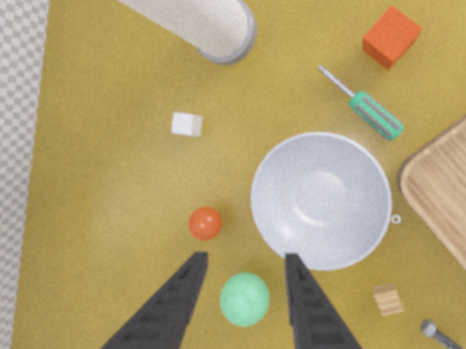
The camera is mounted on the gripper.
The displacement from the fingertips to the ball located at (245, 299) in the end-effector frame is eighteen millimetres to the left, one hundred eighty-three millimetres down and two hundred two millimetres forward.
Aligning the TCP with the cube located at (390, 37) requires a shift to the right.
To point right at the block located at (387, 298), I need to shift one hundred fifty-four millimetres to the right and one hundred seventy millimetres down.
